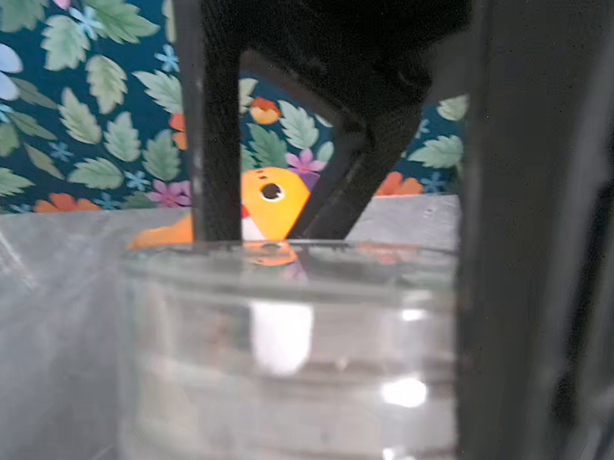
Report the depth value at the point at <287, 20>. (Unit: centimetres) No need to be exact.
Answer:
11
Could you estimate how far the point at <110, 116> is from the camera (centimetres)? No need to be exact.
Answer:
60
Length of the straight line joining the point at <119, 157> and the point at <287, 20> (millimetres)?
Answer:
585
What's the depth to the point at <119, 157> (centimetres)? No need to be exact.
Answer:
64
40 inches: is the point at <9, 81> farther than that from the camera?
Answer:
no
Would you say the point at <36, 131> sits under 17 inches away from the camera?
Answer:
no
